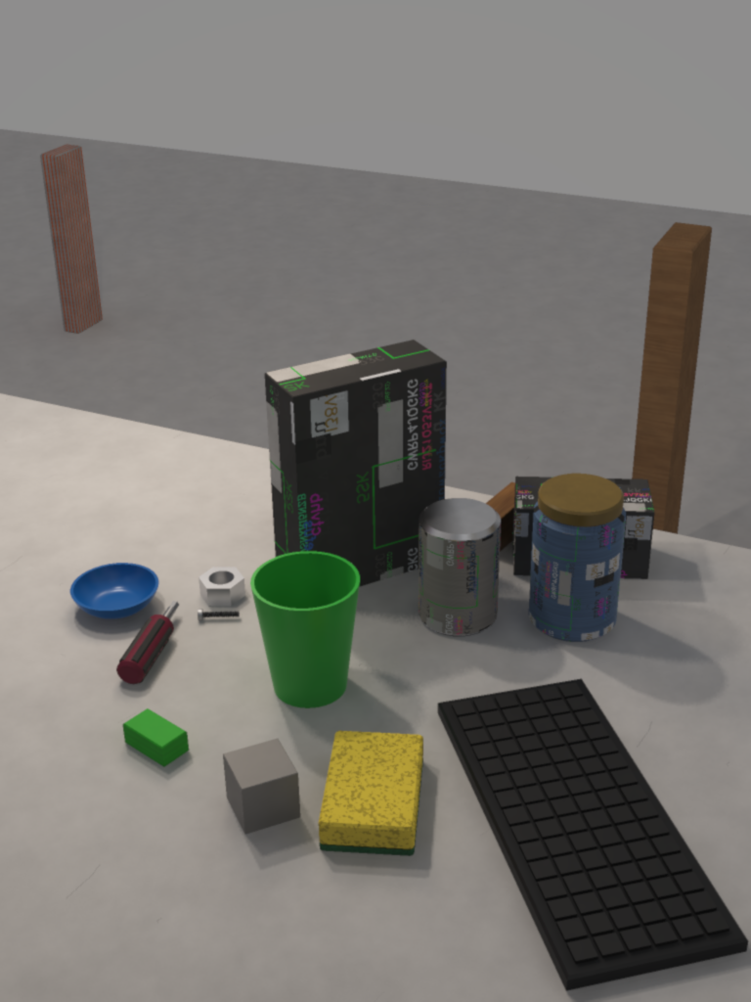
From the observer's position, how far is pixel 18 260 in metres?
5.028

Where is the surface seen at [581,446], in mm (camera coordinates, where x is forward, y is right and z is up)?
(3626, 561, 148)

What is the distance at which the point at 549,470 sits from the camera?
11.518 ft

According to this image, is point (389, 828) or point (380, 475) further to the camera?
point (380, 475)

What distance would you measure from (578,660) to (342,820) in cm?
31.1

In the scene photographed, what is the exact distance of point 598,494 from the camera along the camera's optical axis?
1178mm

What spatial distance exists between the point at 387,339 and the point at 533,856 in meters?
3.438

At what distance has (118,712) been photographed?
3.736 feet

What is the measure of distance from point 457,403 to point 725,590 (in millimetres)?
2614

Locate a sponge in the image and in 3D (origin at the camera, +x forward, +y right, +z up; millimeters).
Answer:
(372, 794), at (1005, -3, -221)

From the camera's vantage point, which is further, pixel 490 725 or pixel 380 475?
pixel 380 475

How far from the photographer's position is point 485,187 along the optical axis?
5782 millimetres

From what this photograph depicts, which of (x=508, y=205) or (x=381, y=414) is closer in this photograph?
(x=381, y=414)

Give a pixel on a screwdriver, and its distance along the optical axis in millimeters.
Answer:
[147,647], 1180 millimeters

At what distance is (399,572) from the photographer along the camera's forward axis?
4.334 feet

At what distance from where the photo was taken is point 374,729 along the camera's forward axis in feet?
3.656

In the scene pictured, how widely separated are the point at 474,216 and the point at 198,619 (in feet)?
14.418

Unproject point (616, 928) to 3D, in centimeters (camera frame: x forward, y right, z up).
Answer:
(90.4, 16.4, -29.0)

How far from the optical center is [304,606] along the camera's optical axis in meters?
1.170
